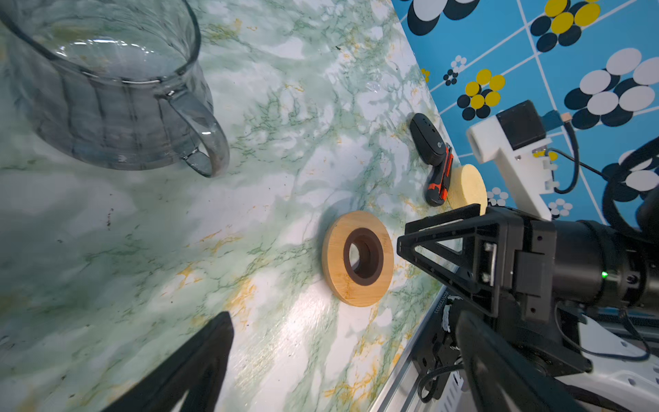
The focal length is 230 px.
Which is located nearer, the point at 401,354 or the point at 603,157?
the point at 401,354

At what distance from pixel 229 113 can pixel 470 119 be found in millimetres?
513

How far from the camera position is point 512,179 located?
188 millimetres

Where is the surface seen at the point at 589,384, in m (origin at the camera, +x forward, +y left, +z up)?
(0.219, -0.233, -0.174)

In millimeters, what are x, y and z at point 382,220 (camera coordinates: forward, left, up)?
(332, -56, -40)

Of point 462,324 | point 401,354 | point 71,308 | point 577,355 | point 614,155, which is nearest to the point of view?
point 462,324

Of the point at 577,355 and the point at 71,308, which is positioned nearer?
the point at 71,308

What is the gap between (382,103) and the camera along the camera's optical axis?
39.6 cm

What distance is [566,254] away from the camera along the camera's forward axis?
16.0 cm

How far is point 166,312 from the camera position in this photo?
17.2 cm

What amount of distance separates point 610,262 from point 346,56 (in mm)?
367

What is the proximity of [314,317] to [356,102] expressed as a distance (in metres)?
0.280

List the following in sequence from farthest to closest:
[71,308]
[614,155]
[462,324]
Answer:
[614,155], [71,308], [462,324]

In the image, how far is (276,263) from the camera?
0.229 metres

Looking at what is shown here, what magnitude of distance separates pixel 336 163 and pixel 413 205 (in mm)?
159

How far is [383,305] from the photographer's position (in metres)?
0.299

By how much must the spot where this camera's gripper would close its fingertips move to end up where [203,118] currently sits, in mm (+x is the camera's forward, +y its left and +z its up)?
(45, 84, 92)

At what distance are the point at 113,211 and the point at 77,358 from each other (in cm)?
8.6

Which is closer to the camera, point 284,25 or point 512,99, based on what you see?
point 284,25

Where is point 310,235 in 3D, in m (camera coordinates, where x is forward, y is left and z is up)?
(0.259, 0.037, -0.046)

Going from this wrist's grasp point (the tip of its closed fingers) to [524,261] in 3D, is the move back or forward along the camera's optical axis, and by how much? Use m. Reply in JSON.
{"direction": "forward", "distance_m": 0.056}

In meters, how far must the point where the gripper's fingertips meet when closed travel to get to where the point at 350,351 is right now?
0.199

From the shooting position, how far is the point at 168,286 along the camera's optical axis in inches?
6.93

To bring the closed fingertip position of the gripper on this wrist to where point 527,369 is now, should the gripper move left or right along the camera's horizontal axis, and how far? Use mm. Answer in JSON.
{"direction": "right", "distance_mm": 53}

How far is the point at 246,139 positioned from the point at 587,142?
0.578 m

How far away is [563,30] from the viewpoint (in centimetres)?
39.1

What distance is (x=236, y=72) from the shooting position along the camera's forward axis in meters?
0.248
